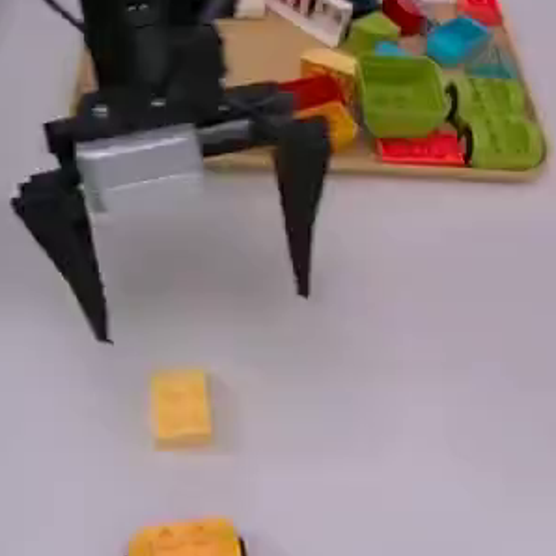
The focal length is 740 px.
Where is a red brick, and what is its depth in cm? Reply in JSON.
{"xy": [422, 152], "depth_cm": 56.4}
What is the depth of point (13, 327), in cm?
46.0
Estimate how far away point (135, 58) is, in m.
0.31
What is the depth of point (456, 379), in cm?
46.2
